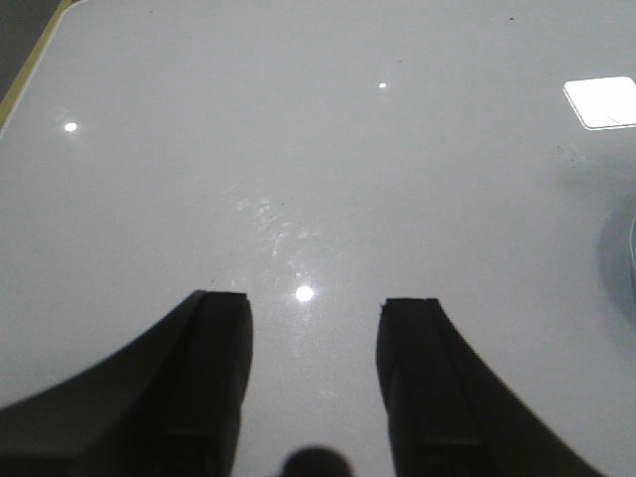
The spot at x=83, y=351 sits 378mm from the camera.
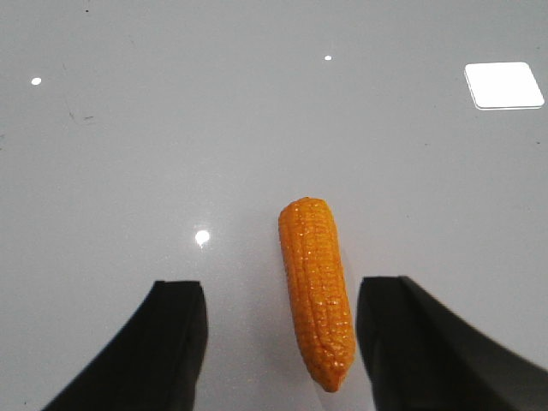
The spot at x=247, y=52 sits 504mm from the camera.
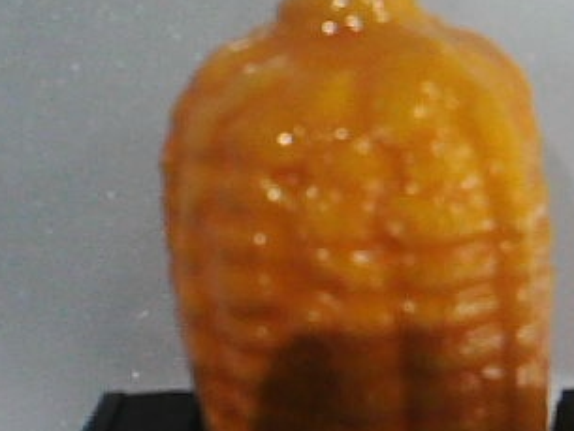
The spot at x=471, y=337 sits 91mm from the camera.
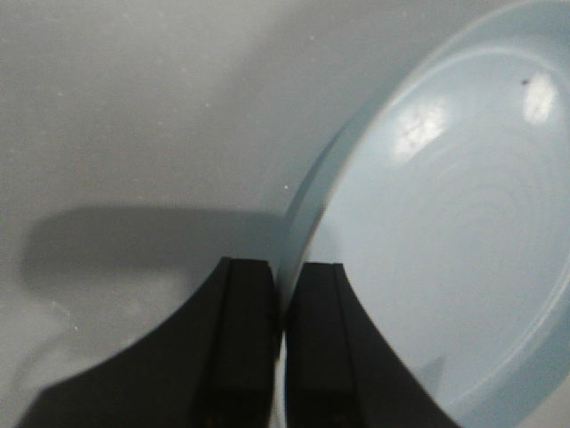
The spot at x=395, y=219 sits 151mm from the camera.
